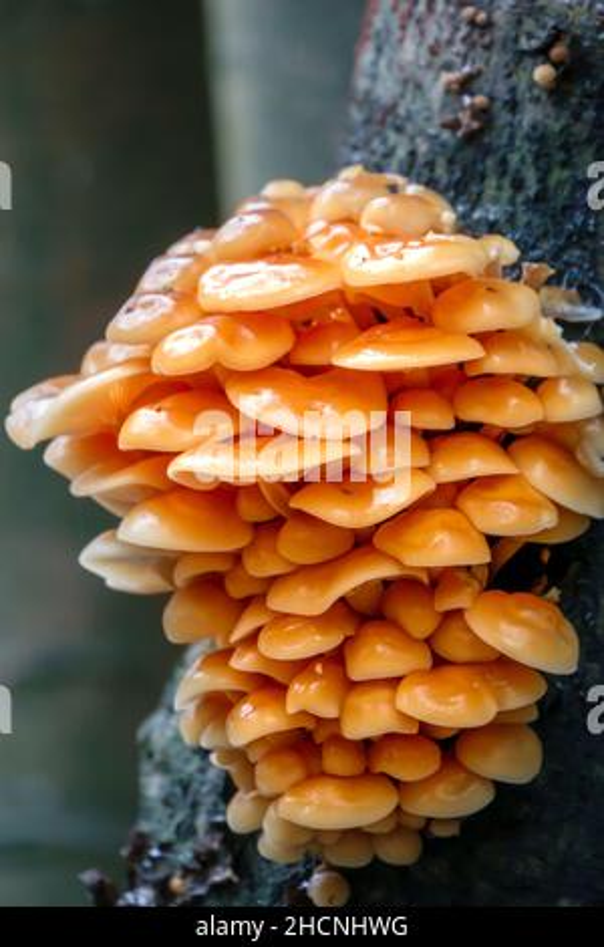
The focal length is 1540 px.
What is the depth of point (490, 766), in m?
0.41
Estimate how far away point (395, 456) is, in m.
0.39
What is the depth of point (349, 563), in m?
0.40
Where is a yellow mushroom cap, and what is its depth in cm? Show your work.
Pixel: (311, 401)
Endpoints: (226, 391), (385, 410)
Span in the image = √((385 - 226)² + (410 - 391)²) = 160 px
Actual span ≈ 4.0 cm
Depth = focal length · actual span / span in the image = 1540 · 4.0 / 160 = 38.5 cm
